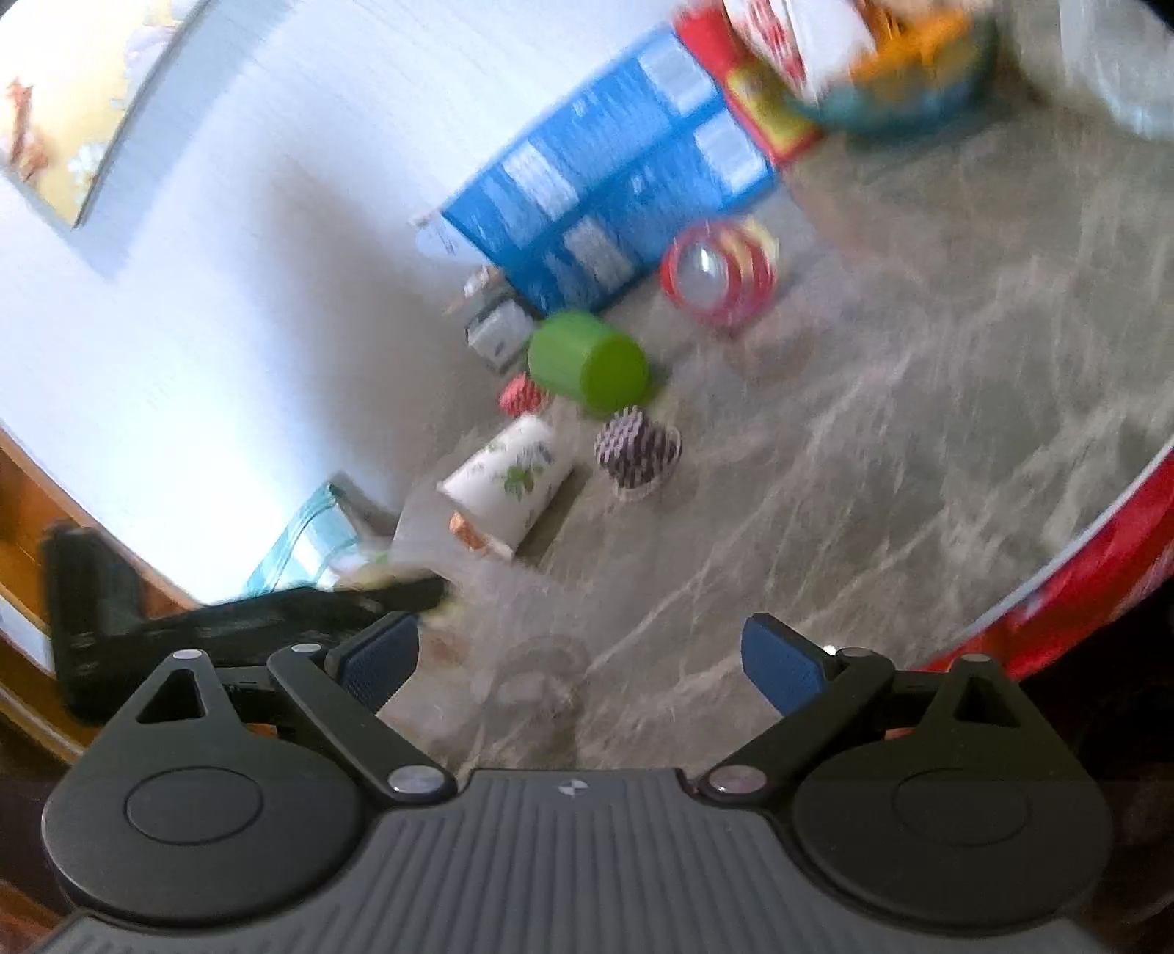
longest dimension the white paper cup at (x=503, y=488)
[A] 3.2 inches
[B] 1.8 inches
[A]

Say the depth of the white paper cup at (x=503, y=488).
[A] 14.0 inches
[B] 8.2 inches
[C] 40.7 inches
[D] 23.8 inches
[A]

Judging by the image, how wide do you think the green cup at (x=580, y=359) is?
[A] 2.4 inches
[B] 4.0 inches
[A]

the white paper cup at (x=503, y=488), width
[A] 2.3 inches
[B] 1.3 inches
[A]

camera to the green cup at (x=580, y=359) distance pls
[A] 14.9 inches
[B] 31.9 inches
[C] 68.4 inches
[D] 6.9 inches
[A]

